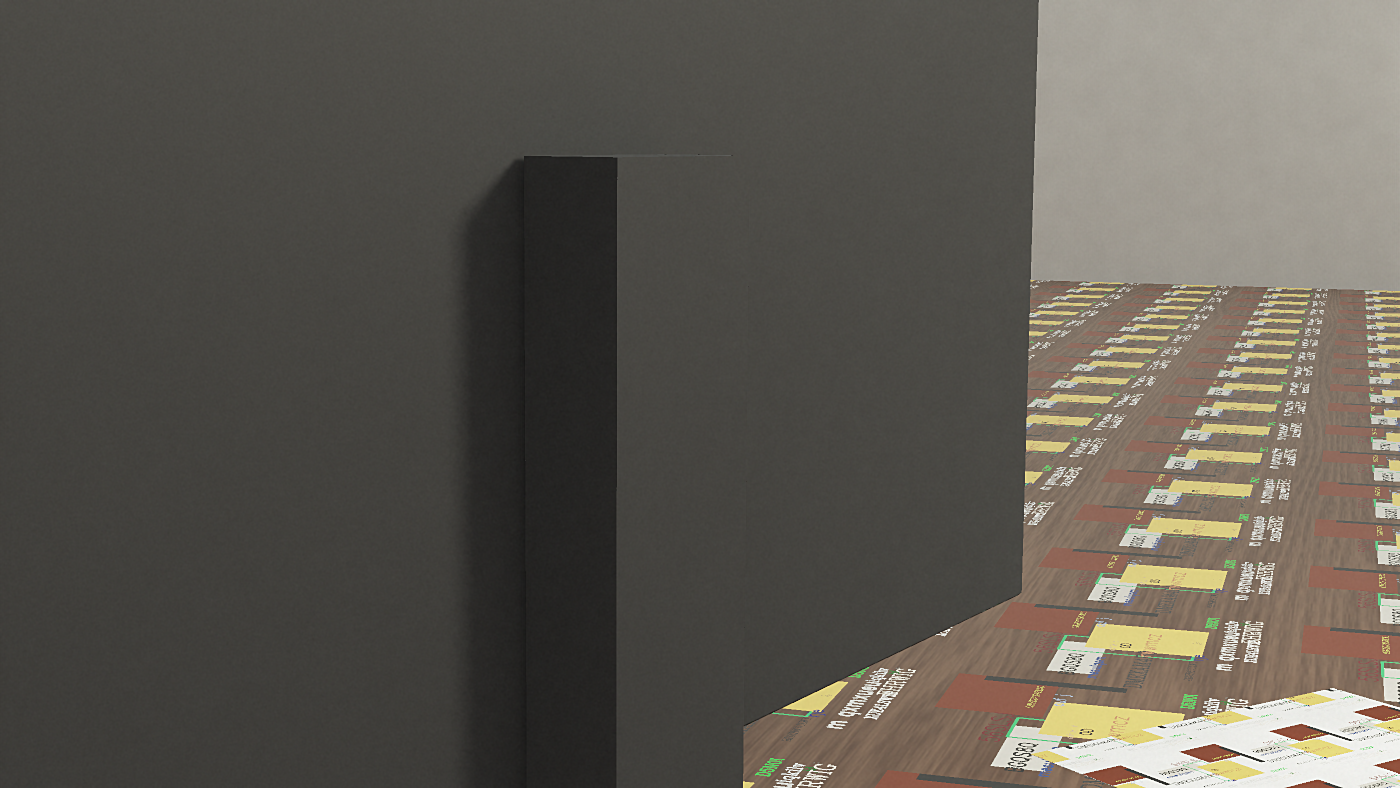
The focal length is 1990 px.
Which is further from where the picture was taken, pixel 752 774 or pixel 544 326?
pixel 752 774

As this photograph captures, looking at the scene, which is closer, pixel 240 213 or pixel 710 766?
pixel 240 213

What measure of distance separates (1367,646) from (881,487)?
24.47 inches

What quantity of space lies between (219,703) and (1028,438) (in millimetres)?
1553

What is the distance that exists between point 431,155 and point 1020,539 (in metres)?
0.344

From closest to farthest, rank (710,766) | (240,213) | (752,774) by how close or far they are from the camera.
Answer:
(240,213), (710,766), (752,774)

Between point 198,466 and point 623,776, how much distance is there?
13.1cm

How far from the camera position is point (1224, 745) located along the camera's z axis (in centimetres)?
93.9

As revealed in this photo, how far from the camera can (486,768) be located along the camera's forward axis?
1.467ft

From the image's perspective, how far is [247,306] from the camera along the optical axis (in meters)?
0.374

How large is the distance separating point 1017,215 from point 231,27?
1.196 ft

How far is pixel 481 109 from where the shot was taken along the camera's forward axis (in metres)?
0.428

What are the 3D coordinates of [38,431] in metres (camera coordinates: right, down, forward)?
(-0.111, 0.006, 0.335)

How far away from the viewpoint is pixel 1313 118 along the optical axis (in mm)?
3685

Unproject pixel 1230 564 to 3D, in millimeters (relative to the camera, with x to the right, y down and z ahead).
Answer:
(355, 114, 1334)

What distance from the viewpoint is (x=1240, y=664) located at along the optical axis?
108.3 cm

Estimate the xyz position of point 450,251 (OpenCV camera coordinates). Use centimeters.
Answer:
(-5.3, -3.0, 42.3)

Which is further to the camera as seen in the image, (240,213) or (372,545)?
(372,545)

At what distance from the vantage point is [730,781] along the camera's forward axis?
48.7 centimetres

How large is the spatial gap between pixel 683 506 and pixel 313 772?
107 millimetres

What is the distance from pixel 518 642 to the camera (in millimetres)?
454

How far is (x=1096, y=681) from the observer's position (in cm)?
104.7

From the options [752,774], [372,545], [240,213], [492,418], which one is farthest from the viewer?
[752,774]
